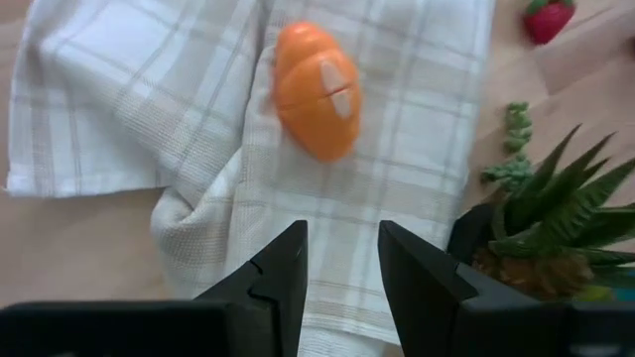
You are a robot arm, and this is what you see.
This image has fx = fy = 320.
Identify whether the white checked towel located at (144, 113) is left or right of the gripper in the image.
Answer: Left, that's it.
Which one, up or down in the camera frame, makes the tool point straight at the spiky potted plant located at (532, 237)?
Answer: Down.
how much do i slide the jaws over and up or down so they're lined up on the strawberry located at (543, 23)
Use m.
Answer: Move the gripper 0.167 m right and 0.087 m up.
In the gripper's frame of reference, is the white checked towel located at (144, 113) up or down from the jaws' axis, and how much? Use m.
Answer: The gripper's vertical error to the white checked towel located at (144, 113), expressed in its own frame, is 0.033 m up.
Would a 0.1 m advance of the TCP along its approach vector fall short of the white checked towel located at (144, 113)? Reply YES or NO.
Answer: NO.
